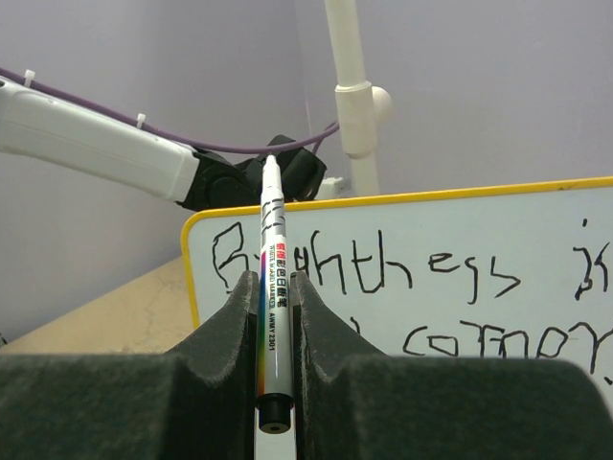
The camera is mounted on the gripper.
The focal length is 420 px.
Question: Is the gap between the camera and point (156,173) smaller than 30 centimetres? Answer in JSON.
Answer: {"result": false}

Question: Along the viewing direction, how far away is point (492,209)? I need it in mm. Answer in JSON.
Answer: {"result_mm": 283}

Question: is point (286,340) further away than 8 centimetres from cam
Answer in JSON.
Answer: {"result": true}

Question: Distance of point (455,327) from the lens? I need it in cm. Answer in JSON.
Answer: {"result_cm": 30.1}

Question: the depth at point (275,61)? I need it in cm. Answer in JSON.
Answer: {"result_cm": 86.9}

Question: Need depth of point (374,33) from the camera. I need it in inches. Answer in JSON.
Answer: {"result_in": 29.3}

